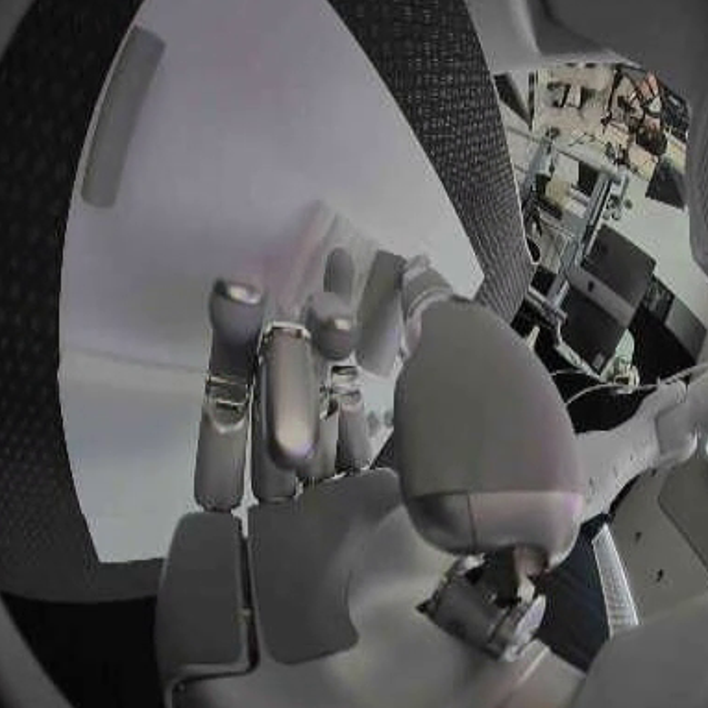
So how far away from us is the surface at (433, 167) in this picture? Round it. 0.16 metres
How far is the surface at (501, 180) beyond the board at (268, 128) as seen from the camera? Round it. 0.14 metres
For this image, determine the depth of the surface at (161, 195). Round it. 0.08 metres
